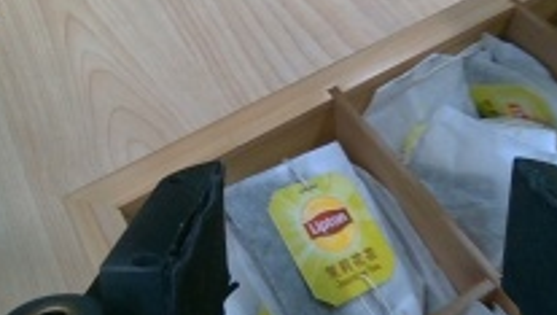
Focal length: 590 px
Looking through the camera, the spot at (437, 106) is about 18 centimetres away.
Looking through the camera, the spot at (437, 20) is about 18 centimetres away.
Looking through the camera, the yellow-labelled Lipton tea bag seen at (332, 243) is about 15 centimetres away.
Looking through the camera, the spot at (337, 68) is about 17 centimetres away.
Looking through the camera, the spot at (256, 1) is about 31 centimetres away.
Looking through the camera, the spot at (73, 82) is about 29 centimetres away.
